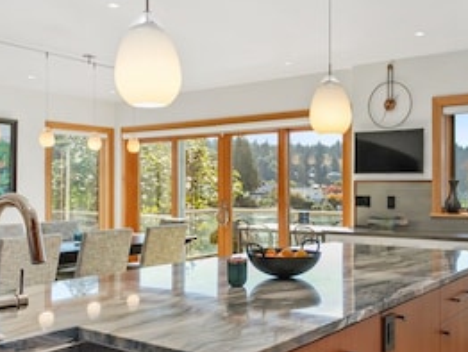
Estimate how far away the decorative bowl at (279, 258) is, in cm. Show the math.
Edges: (247, 257), (321, 254)
Real size ≈ 29.9 cm
Size in pixels = √((321 - 247)² + (257 - 254)²) = 74 px
Focal length ≈ 550 px
Depth = focal length × real size / size in pixels = 550 × 29.9 / 74 = 222.2 cm
